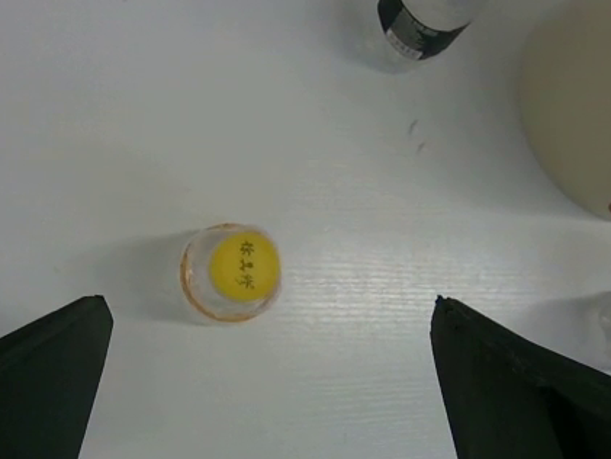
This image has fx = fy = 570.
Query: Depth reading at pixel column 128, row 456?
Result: The camera is 368 millimetres from pixel column 128, row 456.
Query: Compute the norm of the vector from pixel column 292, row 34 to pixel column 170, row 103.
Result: Close to 107 millimetres.
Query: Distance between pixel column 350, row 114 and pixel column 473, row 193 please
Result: approx 116 millimetres
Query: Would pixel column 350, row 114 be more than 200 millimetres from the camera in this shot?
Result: Yes.
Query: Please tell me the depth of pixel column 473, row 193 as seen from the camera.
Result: Depth: 450 millimetres.
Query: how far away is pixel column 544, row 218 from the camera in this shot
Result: 462 millimetres from the camera.
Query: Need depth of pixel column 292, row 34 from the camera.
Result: I'd say 431 millimetres.
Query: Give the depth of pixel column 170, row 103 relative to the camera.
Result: The depth is 403 millimetres.
